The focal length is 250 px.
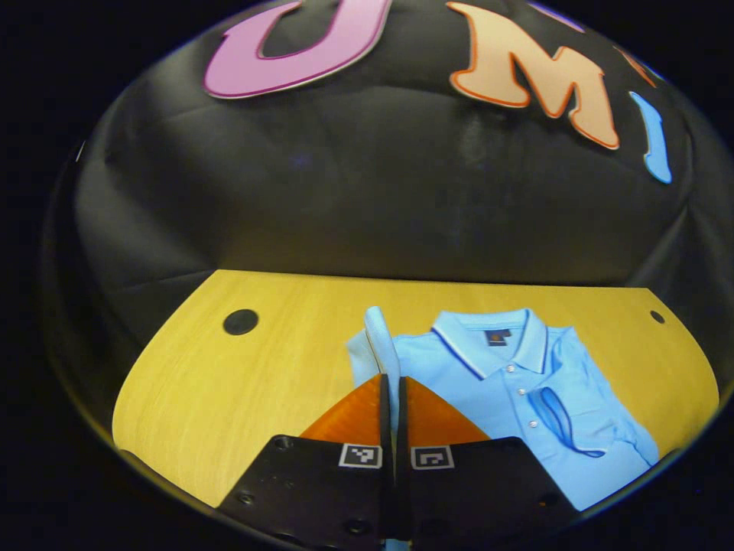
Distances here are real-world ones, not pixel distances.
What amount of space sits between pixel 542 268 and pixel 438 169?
0.25 meters

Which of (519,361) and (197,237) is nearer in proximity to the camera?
(519,361)

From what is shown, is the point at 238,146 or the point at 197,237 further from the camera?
the point at 197,237

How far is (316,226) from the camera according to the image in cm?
33.5

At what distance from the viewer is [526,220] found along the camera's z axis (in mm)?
295

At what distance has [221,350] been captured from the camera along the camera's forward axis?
24.9 cm

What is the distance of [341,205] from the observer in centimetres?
31.5

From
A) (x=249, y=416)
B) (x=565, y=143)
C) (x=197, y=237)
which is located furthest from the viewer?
(x=197, y=237)

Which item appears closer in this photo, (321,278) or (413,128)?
(413,128)

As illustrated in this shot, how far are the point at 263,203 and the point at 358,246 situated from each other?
158 millimetres

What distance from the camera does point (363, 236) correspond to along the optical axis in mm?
339

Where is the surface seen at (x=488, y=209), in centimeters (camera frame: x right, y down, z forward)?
(16.5, -10.6, 29.6)

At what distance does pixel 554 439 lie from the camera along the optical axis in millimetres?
123

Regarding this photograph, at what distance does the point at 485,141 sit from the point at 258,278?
40.7 centimetres

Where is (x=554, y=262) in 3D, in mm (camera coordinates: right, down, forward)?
(315, -28, 325)

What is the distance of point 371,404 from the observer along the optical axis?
4.08 inches

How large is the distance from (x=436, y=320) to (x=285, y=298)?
0.696ft

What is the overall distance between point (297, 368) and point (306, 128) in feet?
1.06

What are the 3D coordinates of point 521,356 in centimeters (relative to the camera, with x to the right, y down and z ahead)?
(17.2, 10.5, 22.3)

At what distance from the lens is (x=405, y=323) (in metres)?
0.29

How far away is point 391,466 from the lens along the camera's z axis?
57 millimetres

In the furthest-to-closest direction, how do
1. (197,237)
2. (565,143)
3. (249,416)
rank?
1. (197,237)
2. (565,143)
3. (249,416)

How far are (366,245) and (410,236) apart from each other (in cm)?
6.4
